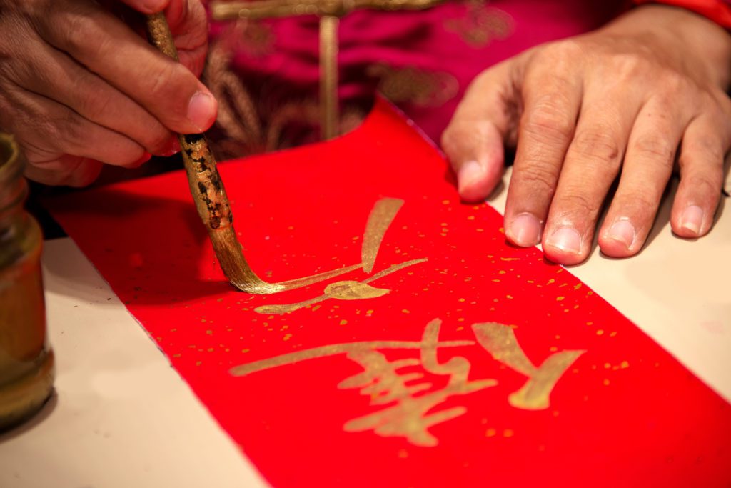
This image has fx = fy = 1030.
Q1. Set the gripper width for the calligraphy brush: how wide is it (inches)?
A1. 0.6

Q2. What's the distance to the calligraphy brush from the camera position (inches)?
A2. 17.3

